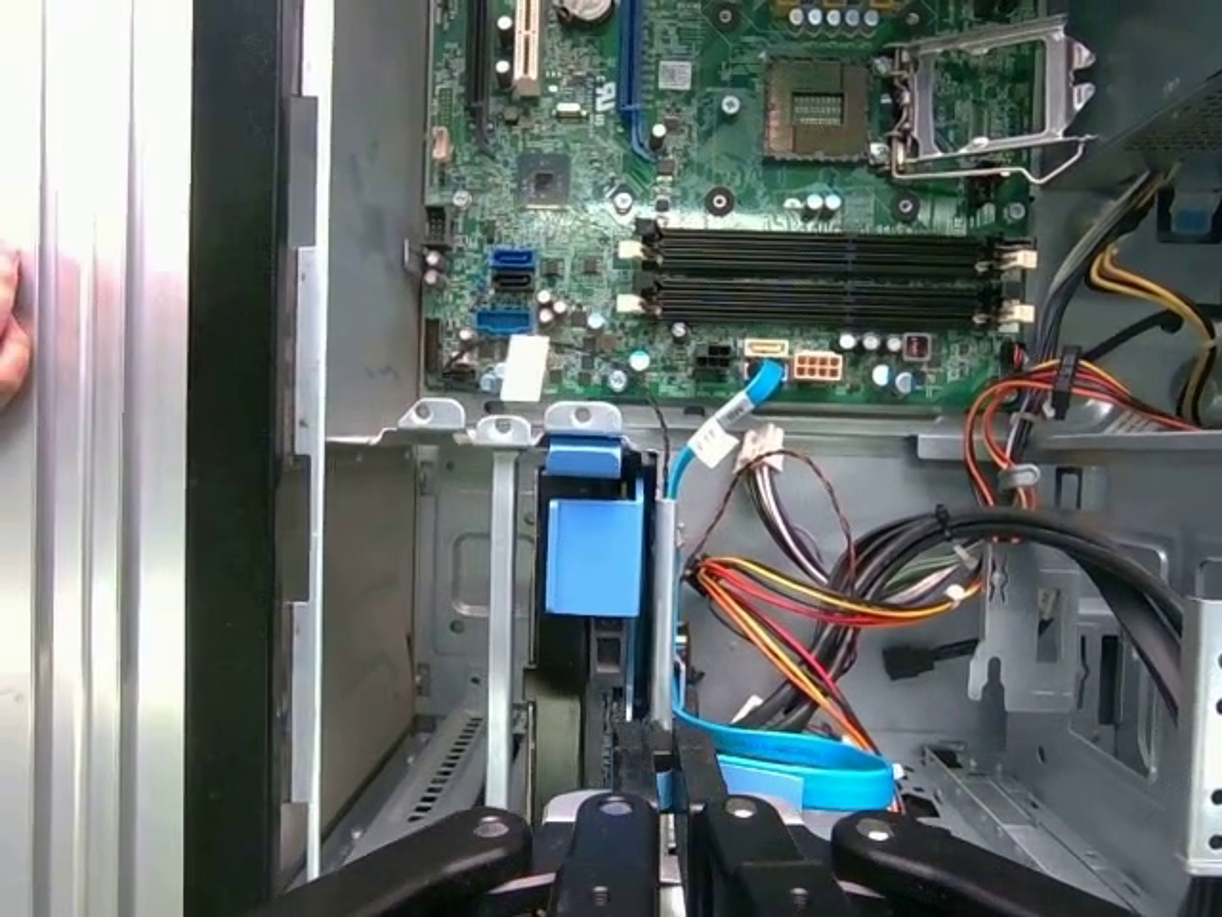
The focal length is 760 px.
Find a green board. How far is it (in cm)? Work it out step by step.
Position in the image: (707, 75)
Opposite edges: (428, 201), (1026, 201)
Size in pixels = 1026 - 428 = 598 px
Actual size ≈ 24.2 cm
Depth = focal length · actual size / size in pixels = 760 · 24.2 / 598 = 30.8 cm
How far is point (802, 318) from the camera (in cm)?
30.0
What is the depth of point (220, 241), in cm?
15.5
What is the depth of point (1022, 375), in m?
0.28
